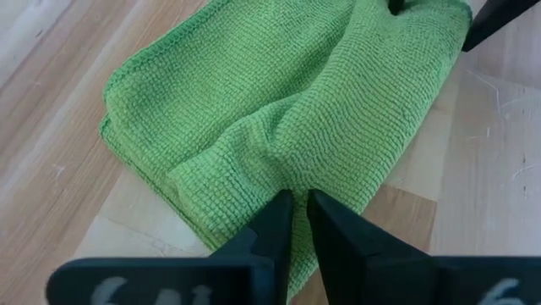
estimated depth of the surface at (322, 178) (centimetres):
11.0
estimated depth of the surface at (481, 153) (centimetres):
11.7
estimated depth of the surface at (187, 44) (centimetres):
13.2
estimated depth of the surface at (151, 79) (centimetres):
12.3
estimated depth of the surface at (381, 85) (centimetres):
12.1
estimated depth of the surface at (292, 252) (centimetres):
10.4
